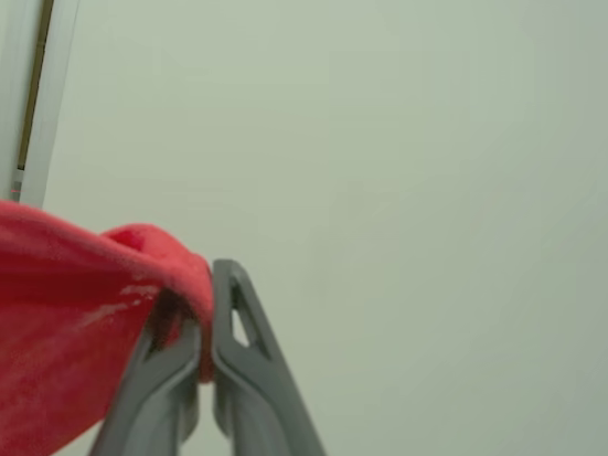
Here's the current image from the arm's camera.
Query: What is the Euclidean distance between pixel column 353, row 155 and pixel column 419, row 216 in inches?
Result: 4.8 in
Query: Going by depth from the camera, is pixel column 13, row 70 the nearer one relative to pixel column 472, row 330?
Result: yes
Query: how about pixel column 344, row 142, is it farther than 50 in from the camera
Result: no
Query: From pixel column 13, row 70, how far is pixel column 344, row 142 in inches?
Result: 17.2 in
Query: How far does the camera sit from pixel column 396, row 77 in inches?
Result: 29.6 in
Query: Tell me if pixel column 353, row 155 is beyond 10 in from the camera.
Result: yes
